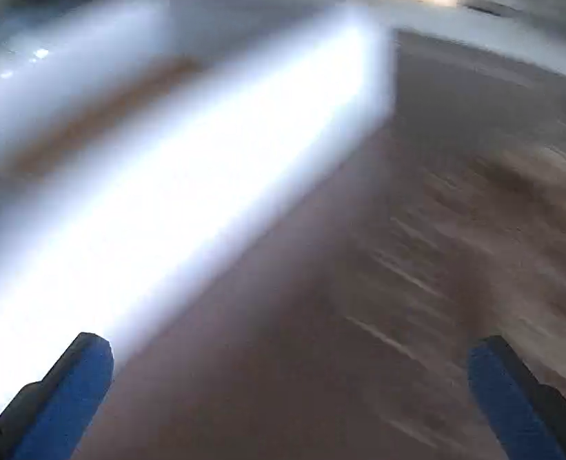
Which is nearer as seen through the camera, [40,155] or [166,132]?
[166,132]

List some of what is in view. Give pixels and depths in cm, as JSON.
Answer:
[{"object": "dark tabletop", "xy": [280, 432], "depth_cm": 20.9}]

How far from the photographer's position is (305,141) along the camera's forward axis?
0.37 meters

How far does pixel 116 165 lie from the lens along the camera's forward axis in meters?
0.22

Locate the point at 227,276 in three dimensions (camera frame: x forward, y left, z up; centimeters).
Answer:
(29.1, 3.8, -3.2)

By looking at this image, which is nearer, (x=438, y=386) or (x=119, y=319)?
(x=438, y=386)

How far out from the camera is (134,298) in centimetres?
26.0

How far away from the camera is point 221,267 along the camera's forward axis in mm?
297

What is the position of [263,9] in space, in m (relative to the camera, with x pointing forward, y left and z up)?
(0.435, 0.022, 0.249)

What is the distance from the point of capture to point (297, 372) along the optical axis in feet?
0.77

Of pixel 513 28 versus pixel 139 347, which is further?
pixel 513 28

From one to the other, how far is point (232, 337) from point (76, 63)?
388mm

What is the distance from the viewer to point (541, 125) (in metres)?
0.38

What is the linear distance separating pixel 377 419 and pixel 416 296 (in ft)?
0.29

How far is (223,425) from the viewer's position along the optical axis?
214mm

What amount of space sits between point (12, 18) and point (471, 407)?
483.2cm

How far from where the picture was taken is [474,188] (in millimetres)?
327

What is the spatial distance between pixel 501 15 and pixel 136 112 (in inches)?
101.86
